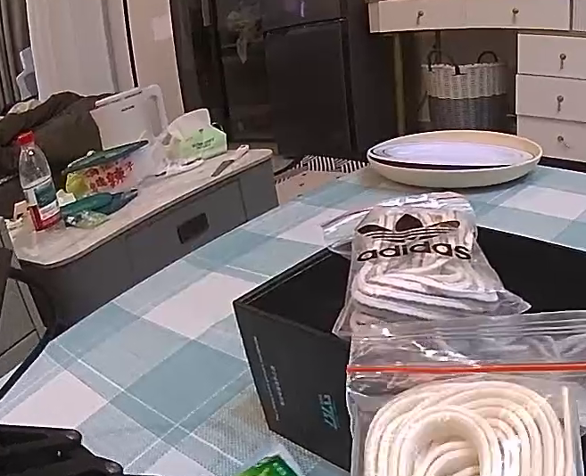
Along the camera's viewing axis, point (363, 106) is 2381 millimeters out.
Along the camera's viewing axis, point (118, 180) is 1264 millimeters out.
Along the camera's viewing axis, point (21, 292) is 800 millimeters out.
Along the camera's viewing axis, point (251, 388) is 303 millimeters out.
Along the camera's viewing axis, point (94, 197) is 1234 millimeters out.
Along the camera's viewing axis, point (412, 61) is 2343 millimeters out.
